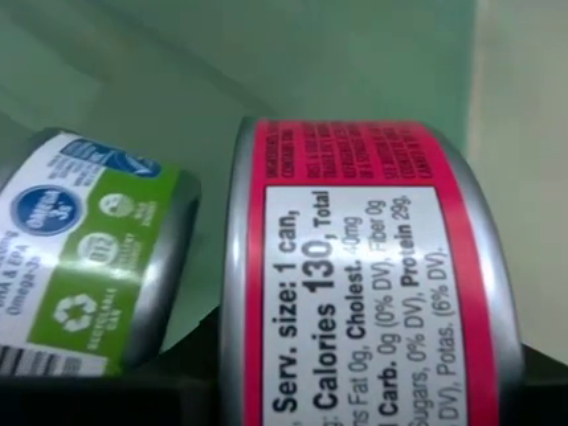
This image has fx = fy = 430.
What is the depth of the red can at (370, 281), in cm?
6.1
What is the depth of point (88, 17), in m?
0.132
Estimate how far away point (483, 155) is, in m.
0.166
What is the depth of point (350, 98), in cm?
15.1
